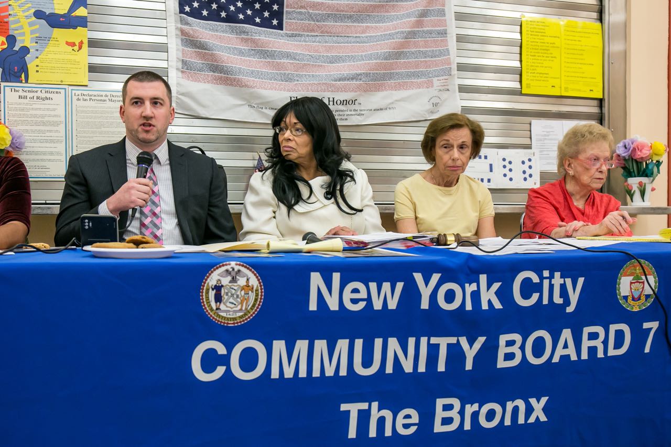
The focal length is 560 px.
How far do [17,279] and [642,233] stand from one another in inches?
137

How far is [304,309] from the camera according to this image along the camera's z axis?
1.17 meters

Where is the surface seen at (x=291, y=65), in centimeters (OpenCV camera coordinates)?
(-23, -81, 289)

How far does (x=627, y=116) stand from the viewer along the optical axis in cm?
334

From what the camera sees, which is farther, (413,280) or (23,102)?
(23,102)

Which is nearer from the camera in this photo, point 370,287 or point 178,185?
point 370,287

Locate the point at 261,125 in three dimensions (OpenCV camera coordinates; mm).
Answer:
(-383, -506, 2895)

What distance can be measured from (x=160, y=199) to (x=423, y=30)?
5.63 feet

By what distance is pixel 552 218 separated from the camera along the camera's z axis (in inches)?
102

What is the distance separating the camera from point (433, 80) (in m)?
3.08

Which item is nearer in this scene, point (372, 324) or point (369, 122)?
point (372, 324)

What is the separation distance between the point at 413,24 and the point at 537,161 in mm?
1079

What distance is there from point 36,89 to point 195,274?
6.37ft

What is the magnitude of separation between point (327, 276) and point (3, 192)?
1694 mm

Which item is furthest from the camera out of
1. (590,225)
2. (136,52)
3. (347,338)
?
(136,52)

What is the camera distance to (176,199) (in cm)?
228

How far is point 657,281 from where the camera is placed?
56.8 inches

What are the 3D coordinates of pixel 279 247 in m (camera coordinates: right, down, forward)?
(-0.13, 0.06, 1.33)

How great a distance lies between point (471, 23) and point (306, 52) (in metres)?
0.99

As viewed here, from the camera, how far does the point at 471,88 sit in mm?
3184

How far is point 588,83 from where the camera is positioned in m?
3.40

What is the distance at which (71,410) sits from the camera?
3.39 ft

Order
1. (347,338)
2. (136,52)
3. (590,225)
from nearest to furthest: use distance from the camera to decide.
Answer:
(347,338) → (590,225) → (136,52)
